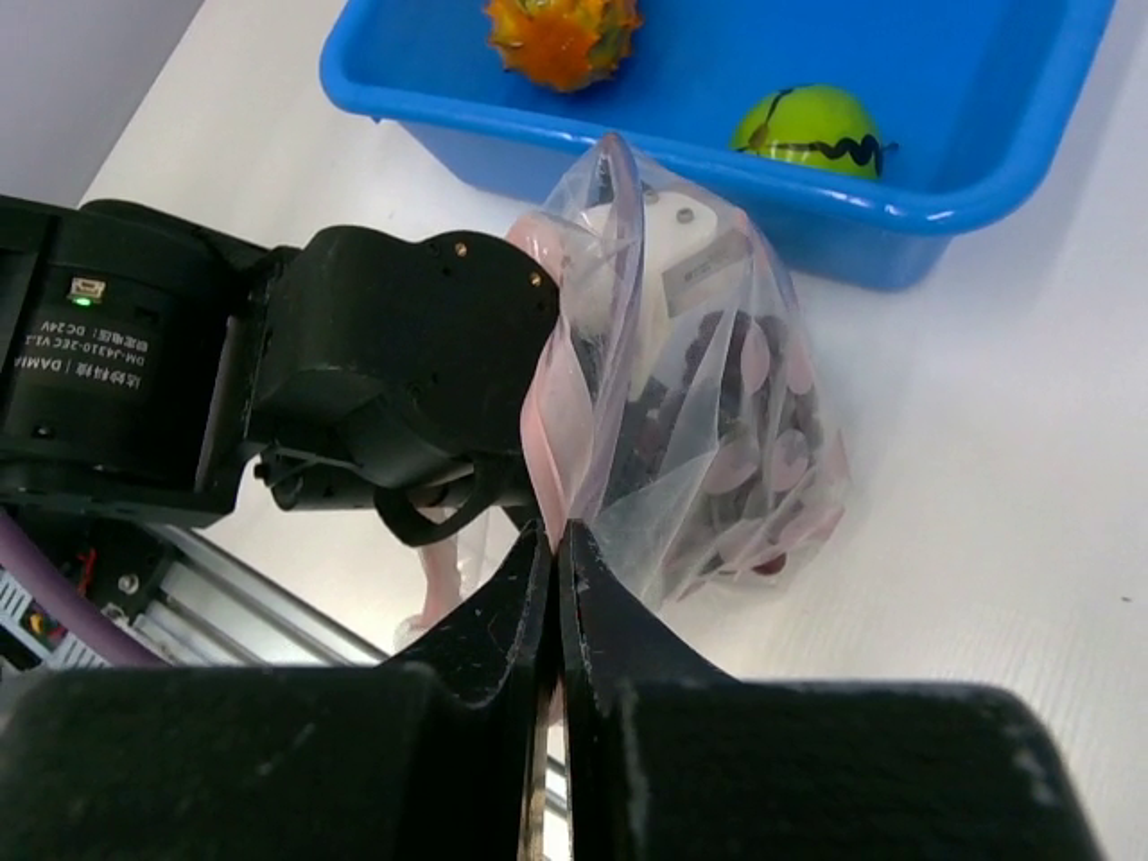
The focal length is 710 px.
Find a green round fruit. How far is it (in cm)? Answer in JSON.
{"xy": [815, 126], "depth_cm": 35.1}
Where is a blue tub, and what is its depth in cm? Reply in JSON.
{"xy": [971, 81], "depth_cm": 42.0}
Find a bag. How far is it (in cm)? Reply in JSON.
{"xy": [707, 354], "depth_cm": 20.7}
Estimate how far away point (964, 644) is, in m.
0.34
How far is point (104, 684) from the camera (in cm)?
3.3
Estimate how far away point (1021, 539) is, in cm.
34.4
